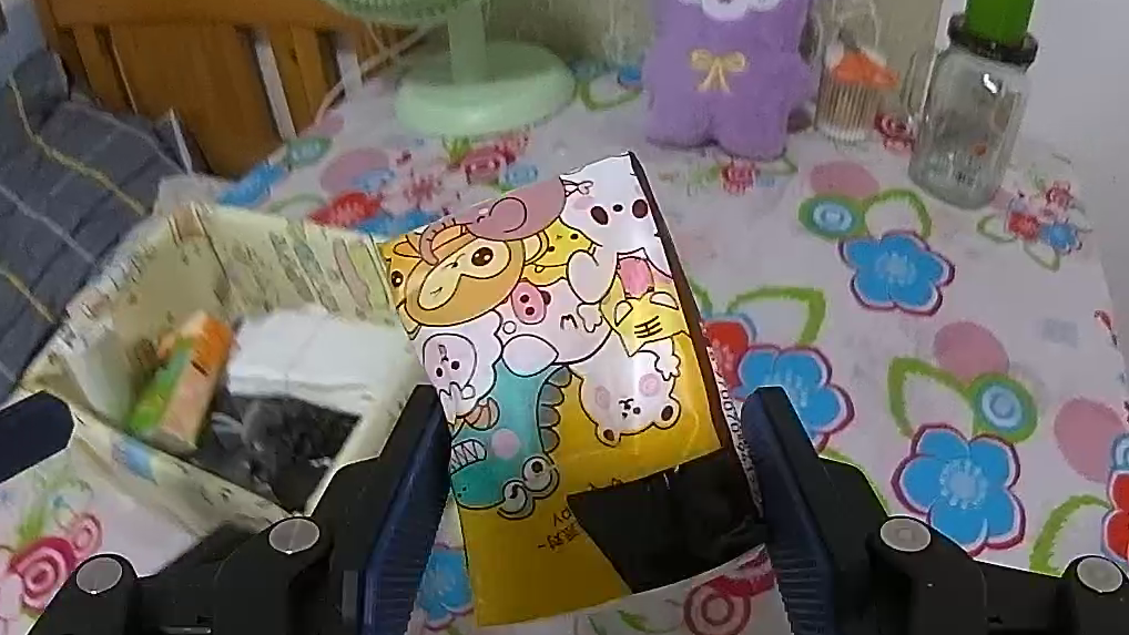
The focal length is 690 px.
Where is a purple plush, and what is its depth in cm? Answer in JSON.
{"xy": [721, 49], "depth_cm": 51.8}
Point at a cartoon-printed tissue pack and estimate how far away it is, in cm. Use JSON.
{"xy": [571, 359], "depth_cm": 10.4}
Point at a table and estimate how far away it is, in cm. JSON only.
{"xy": [970, 359], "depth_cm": 37.1}
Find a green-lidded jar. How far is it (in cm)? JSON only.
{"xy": [976, 93], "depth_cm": 43.9}
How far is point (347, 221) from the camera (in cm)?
50.0
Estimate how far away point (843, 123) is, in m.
0.564
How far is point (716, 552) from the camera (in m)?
0.095
